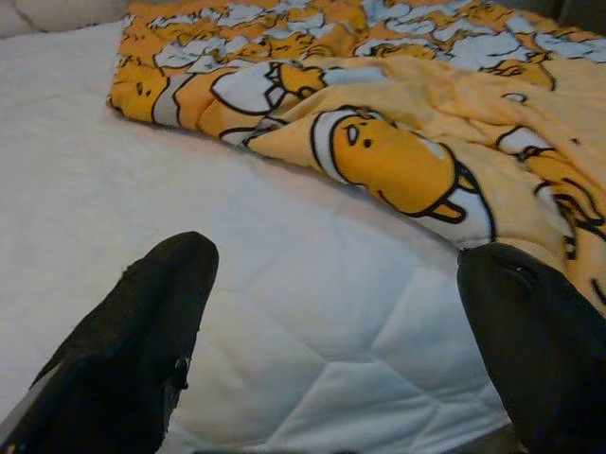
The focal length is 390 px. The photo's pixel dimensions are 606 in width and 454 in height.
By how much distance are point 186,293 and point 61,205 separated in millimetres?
425

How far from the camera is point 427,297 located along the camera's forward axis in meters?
0.323

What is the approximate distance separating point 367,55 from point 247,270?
1.727 feet

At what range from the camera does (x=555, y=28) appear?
0.737m

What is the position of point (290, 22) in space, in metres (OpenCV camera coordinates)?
(-0.034, -0.480, 0.897)

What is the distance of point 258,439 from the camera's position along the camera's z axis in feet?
0.996

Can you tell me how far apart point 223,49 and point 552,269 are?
31.21 inches

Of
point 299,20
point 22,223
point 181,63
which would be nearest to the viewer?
point 22,223

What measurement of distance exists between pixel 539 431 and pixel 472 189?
11.32 inches

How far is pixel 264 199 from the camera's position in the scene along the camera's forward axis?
0.405 m

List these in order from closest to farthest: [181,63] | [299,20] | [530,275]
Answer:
[530,275] < [181,63] < [299,20]

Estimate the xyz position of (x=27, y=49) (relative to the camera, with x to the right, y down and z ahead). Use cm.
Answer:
(-63.3, -40.8, 88.1)

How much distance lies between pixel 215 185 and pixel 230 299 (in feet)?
0.508

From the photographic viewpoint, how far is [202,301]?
0.094 m

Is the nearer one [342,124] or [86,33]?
[342,124]

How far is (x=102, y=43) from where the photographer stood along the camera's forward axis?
881mm

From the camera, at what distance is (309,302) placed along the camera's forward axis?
31.9 cm

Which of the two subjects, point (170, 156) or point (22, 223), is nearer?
point (22, 223)

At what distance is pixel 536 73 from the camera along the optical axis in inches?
22.47

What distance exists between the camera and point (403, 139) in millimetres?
376

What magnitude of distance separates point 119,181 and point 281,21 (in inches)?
25.54

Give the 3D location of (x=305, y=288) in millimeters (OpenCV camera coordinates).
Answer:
(1, 52, 326)
